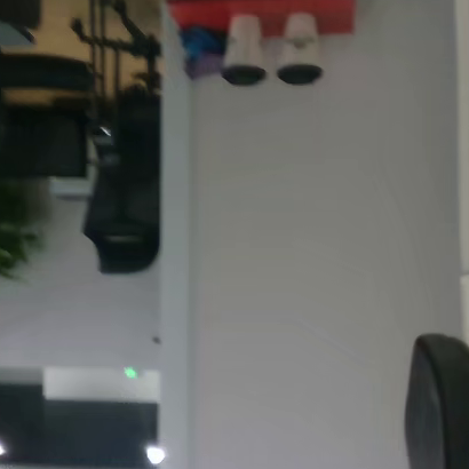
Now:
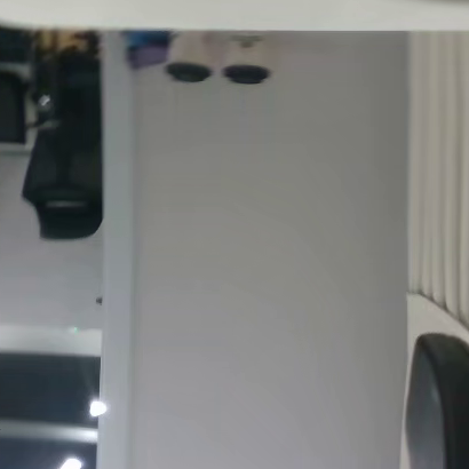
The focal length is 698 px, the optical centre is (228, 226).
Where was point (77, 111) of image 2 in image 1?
[134, 149]
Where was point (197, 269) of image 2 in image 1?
[256, 268]
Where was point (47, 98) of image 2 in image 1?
[108, 132]
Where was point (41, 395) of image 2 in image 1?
[100, 439]
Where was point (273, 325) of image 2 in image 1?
[333, 322]
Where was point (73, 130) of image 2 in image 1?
[131, 168]
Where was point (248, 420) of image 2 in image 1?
[311, 419]
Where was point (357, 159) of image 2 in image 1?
[412, 154]
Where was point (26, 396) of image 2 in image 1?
[85, 440]
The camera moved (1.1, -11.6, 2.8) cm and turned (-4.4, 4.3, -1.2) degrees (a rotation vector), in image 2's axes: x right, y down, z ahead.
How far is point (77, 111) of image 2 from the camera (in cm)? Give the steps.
In image 1: (134, 149)
Lens distortion: small
Without the rotation = (134, 149) rotated by (4.4, -4.3, 1.2) degrees = (81, 90)
Shift in y = 90 - 111 = -21 px
Pixels from centre = 90 - 226 = -136 px
Depth = (focal length × move down - pixels from centre × move ahead) / shift = (698 × (-11.6) - (-136) × 2.8) / (-21) = (-8096.8 - (-380.8)) / (-21) = -7716 / (-21) = 367.4 cm
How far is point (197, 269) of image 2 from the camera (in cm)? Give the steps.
In image 1: (256, 268)
Lens distortion: small
Without the rotation = (256, 268) rotated by (4.4, -4.3, 1.2) degrees = (203, 214)
Shift in y = 214 - 269 = -55 px
Pixels from centre = 214 - 226 = -12 px
Depth = (focal length × move down - pixels from centre × move ahead) / shift = (698 × (-11.6) - (-12) × 2.8) / (-55) = (-8096.8 - (-33.6)) / (-55) = -8063.2 / (-55) = 146.6 cm
